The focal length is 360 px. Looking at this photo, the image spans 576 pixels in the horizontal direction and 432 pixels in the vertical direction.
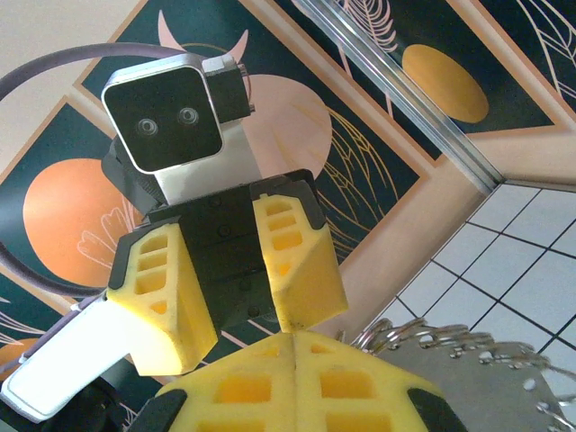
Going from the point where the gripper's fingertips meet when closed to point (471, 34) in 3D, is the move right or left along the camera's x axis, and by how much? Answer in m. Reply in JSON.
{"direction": "right", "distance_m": 0.236}

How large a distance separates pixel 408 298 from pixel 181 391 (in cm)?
67.4

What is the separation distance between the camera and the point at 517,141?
0.579m

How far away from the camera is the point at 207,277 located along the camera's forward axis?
0.180 metres

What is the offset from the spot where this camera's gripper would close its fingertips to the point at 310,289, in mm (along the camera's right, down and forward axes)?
(5, -12, 22)

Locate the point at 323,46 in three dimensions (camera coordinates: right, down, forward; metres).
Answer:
(0.069, -0.332, 0.677)

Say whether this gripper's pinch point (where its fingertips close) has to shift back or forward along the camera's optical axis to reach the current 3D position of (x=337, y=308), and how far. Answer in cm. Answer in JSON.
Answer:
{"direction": "forward", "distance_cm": 3.2}

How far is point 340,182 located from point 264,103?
217 millimetres

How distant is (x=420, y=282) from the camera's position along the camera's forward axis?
680 mm

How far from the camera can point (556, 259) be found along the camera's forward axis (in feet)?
1.554

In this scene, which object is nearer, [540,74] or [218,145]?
[218,145]

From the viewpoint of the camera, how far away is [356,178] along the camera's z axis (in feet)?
2.396

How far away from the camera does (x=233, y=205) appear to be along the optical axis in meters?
0.174

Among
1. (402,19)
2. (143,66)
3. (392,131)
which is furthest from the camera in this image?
(392,131)

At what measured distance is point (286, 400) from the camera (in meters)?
0.060

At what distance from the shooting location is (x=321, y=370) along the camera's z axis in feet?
0.229

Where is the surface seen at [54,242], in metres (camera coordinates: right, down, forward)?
(-0.462, 0.045, 0.698)

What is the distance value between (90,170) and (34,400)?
462 millimetres

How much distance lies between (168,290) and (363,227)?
66.3 cm

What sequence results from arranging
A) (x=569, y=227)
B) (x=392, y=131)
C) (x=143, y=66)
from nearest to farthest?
(x=143, y=66) → (x=569, y=227) → (x=392, y=131)

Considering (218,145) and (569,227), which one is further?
(569,227)

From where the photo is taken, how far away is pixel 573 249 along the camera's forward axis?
462 mm

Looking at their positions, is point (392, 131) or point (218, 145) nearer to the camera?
point (218, 145)

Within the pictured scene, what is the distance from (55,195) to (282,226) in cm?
70.4

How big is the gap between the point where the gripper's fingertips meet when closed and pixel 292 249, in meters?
0.037

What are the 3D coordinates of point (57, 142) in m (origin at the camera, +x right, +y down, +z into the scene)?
(-0.435, -0.145, 0.664)

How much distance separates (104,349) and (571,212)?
0.612m
